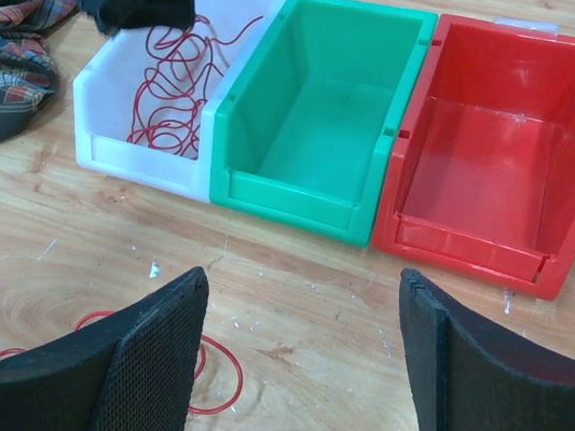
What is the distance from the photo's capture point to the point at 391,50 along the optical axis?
1.229ft

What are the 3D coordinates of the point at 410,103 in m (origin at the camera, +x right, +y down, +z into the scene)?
(0.081, -0.073, 0.300)

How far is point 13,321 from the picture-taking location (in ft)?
1.150

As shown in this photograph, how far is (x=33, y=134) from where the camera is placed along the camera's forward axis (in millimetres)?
448

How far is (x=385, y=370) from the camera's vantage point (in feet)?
0.958

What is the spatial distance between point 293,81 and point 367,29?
7.5 centimetres

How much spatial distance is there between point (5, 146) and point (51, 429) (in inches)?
17.79

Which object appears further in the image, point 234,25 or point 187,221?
point 234,25

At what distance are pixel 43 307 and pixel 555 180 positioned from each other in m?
0.383

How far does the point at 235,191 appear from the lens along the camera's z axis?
333mm

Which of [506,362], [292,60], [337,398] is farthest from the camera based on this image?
[292,60]

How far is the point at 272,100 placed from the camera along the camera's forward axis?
0.372 m

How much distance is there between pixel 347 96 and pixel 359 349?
0.739ft

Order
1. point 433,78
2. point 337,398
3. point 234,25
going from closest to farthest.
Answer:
1. point 337,398
2. point 433,78
3. point 234,25

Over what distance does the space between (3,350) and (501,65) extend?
41.9 cm

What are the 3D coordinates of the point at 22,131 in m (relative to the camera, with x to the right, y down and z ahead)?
(-0.246, -0.078, 0.451)

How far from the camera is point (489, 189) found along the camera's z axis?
1.133 feet

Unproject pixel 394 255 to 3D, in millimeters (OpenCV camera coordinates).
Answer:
(78, 29, 330)

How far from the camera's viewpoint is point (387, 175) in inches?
11.23

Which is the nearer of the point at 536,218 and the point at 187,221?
the point at 536,218

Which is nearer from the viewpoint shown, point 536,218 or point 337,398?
point 337,398

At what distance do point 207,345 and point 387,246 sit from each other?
0.456ft

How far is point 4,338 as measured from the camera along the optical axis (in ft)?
1.129
